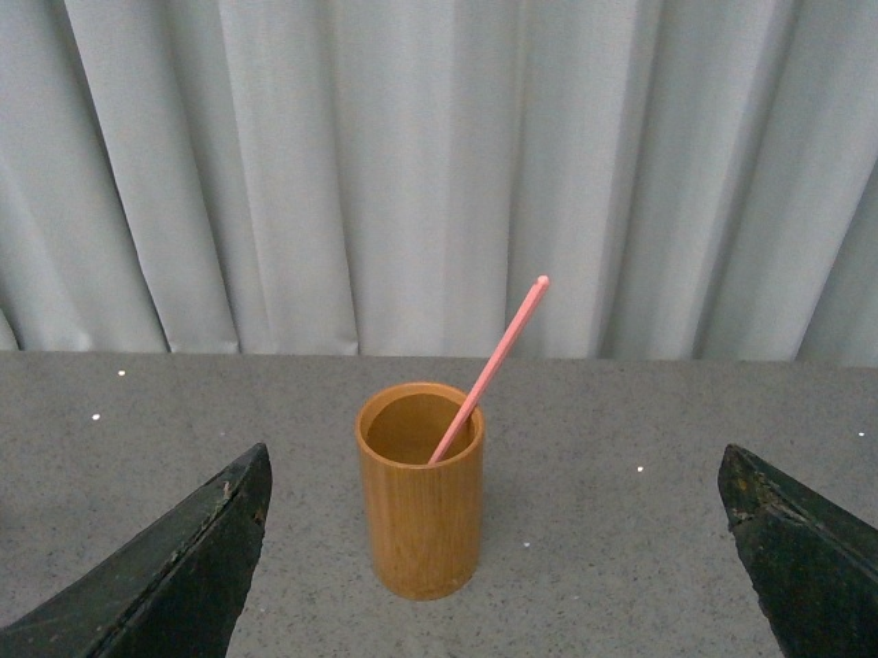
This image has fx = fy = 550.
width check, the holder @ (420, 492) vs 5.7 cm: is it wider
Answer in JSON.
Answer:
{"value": true}
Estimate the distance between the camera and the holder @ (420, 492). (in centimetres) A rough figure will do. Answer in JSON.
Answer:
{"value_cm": 32}
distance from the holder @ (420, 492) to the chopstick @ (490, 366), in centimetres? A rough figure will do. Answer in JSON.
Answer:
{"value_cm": 9}
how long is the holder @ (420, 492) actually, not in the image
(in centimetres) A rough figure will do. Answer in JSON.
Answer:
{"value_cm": 15}
